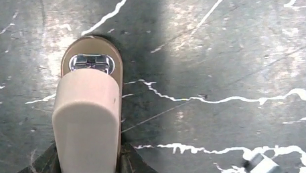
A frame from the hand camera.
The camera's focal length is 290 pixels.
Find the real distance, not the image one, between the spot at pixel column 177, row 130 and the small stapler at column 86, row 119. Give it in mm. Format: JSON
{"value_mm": 65}
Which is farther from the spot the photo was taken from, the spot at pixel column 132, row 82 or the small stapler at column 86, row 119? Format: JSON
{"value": "spot at pixel column 132, row 82"}
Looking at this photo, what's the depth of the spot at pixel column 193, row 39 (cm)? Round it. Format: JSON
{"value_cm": 14}
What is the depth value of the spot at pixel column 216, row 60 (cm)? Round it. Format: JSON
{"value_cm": 14}
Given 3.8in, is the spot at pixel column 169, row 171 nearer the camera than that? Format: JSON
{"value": false}
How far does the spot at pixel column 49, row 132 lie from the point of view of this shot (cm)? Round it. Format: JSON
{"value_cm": 15}
